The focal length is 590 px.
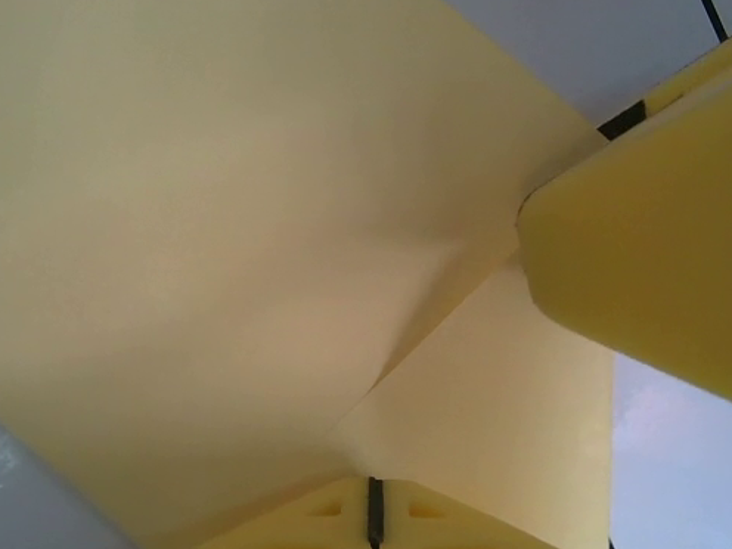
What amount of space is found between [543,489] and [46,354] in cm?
8.9

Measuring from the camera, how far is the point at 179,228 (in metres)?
0.092

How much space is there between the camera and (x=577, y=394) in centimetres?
11.6

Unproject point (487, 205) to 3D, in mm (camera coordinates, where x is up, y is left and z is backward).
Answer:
(13, -24, -115)

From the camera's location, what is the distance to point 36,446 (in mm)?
80

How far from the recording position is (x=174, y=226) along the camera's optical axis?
92 mm

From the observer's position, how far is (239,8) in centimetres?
10.3

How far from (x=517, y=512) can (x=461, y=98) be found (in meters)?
0.081

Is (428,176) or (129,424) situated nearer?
(129,424)

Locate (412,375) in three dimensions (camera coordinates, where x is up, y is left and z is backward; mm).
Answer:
(-18, -8, -103)

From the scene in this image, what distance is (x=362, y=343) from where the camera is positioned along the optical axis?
0.100 meters

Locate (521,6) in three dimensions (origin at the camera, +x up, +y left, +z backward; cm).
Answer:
(5.8, -3.4, -12.8)

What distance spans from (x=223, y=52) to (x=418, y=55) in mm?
38

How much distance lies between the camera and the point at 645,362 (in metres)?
0.060

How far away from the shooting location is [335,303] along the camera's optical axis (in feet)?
0.328

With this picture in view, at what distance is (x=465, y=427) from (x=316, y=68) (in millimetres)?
70

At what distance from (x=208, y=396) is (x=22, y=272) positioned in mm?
32

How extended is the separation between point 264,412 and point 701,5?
150mm

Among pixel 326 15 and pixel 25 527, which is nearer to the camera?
pixel 25 527

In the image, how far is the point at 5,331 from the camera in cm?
8.1
